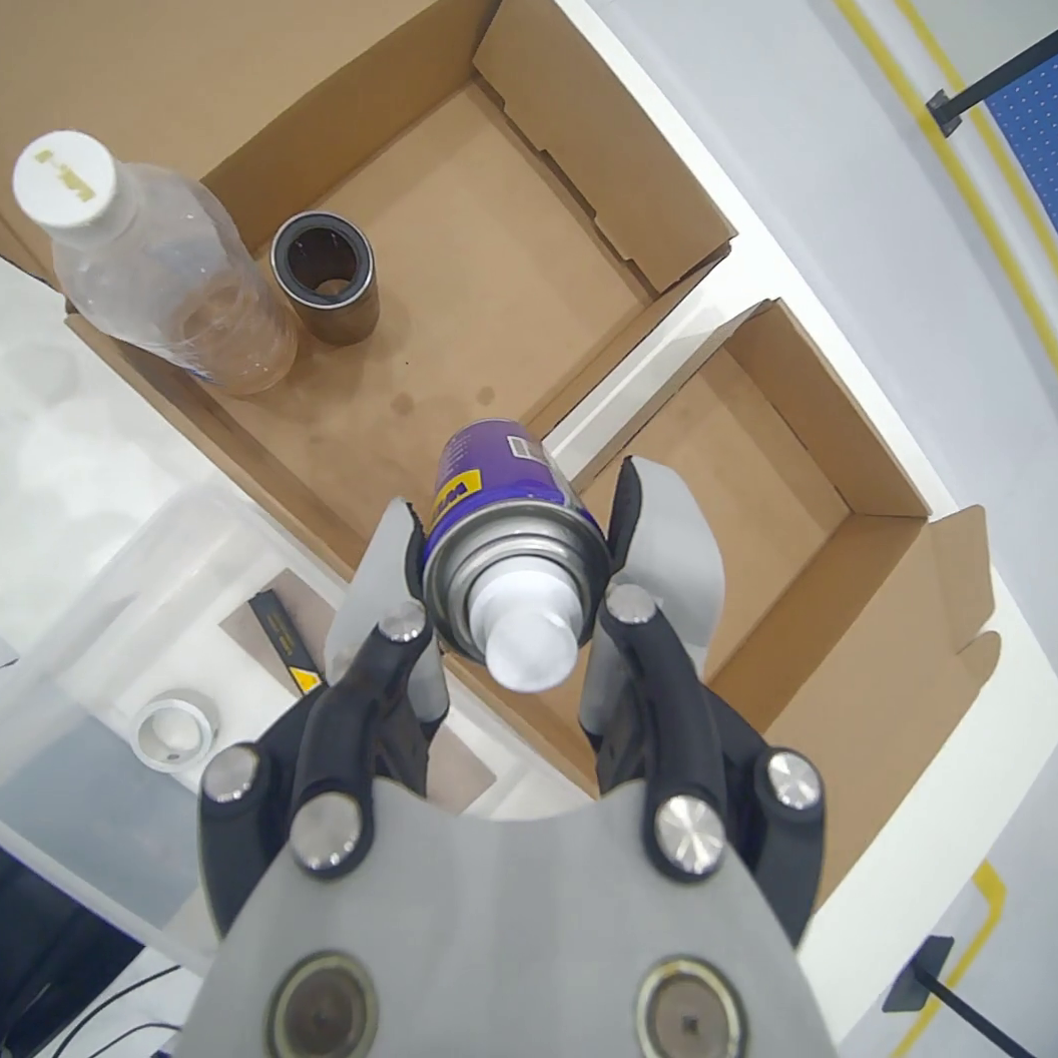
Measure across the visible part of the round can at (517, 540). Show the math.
Real size: about 3.7 cm
Edges: (427, 540), (604, 540)
Size in the image = 604 - 427 = 177 px
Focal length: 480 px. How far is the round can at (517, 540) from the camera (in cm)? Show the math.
Distance from the camera = focal length * real size / size in the image = 480 * 3.7 / 177 = 10.0 cm
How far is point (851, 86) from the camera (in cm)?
139.8
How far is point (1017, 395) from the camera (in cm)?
160.6
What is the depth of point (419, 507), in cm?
32.8
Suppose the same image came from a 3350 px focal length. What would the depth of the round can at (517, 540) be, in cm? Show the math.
Distance from the camera = focal length * real size / size in the image = 3350 * 3.7 / 177 = 70.0 cm
